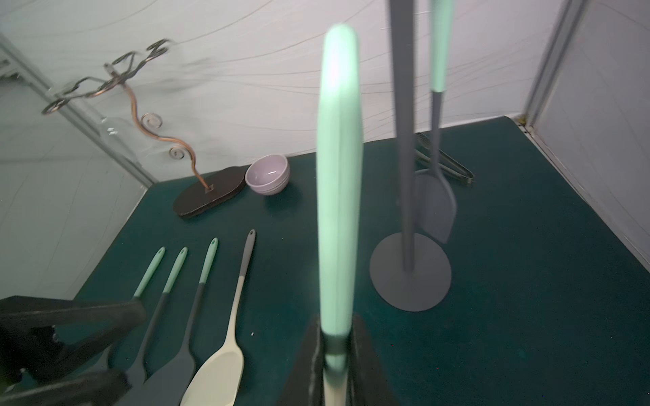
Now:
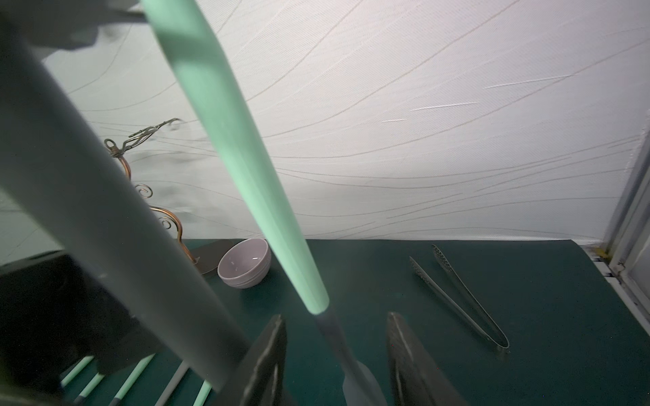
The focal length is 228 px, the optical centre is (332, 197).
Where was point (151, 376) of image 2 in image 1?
[221, 267]
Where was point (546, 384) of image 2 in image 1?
[494, 192]
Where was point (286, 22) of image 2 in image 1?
out of view
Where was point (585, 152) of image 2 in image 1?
[519, 43]
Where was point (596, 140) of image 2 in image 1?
[526, 33]
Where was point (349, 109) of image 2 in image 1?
[351, 18]
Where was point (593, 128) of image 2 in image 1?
[525, 23]
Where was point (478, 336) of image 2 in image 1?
[454, 181]
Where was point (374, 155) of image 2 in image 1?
[371, 62]
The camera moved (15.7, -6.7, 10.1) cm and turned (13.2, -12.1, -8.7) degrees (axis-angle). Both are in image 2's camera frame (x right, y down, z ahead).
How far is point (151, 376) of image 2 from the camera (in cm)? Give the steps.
Match in image 1: (221, 267)
Lens distortion: small, but non-square pixels can throw off triangulation
Estimated depth ≈ 41.1 cm
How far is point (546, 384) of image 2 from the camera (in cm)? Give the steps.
Match in image 1: (494, 192)
Lens distortion: small, but non-square pixels can throw off triangulation
Estimated depth ≈ 28.1 cm
